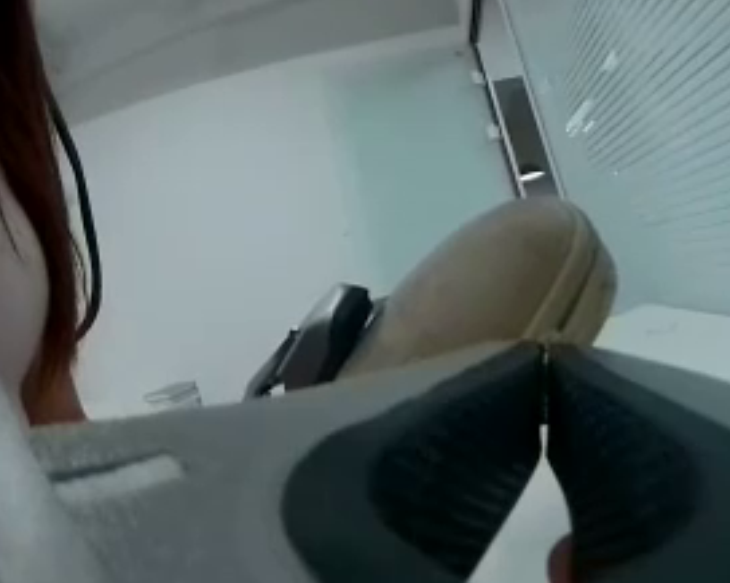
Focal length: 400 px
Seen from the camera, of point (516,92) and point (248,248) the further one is point (248,248).
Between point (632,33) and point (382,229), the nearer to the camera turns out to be point (632,33).
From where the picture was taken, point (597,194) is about 0.9 m away.
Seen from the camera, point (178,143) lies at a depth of 2.6 m.
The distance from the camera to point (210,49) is 2.5 m.
